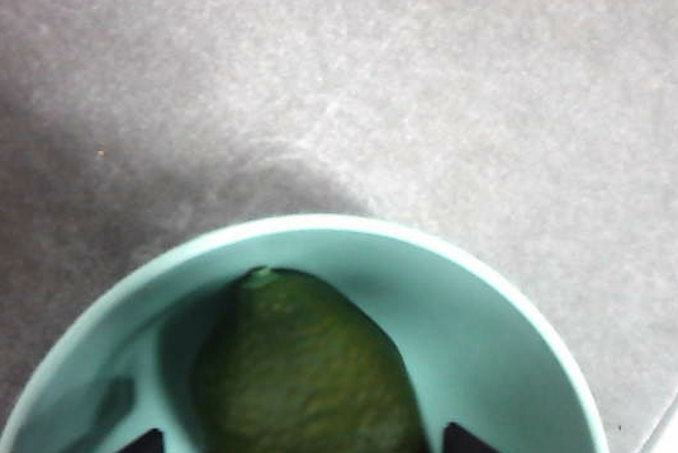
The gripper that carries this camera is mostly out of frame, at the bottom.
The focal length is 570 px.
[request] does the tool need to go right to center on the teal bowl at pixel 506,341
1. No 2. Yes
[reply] 2.
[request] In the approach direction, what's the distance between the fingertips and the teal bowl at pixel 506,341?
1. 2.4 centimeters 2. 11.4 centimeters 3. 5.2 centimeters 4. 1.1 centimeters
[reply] 4.
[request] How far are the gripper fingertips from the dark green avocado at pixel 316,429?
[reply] 1.5 centimeters.
